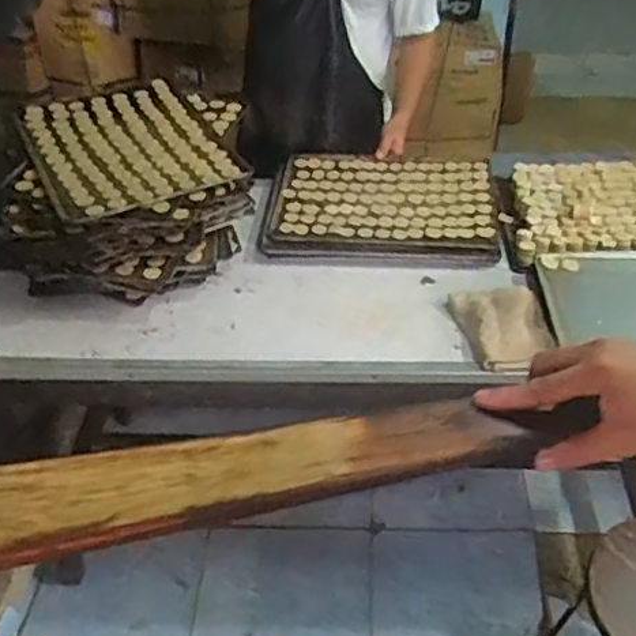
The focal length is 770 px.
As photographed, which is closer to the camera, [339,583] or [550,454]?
[550,454]

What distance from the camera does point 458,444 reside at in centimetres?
55.3

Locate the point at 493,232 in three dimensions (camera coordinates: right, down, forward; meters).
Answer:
(0.364, -0.178, 1.576)

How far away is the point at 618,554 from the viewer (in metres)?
1.275

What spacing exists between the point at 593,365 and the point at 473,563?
4.700 ft

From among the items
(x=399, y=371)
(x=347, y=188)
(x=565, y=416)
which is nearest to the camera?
(x=565, y=416)

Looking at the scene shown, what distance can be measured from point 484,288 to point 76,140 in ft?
2.749

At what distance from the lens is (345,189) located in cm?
170.1

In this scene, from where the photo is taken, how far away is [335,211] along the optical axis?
5.377 feet

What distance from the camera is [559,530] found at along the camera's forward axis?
6.331ft

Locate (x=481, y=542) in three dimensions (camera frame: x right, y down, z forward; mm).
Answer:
(402, 552, 1888)

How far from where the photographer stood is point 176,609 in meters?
1.806

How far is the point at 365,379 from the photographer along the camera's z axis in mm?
1321

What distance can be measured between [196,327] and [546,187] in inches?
32.74

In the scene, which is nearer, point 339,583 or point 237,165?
point 237,165

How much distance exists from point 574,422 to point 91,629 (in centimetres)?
151.9

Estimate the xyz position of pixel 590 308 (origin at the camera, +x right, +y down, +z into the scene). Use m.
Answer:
(0.491, -0.017, 1.371)

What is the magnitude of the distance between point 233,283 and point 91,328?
27.8 centimetres

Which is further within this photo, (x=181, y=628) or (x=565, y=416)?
(x=181, y=628)

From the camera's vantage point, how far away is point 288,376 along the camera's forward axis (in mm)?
1314

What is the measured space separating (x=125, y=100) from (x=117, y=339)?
53.9 cm

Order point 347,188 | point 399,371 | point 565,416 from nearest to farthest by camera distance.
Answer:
point 565,416 → point 399,371 → point 347,188

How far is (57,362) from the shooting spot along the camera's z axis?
1.382 m
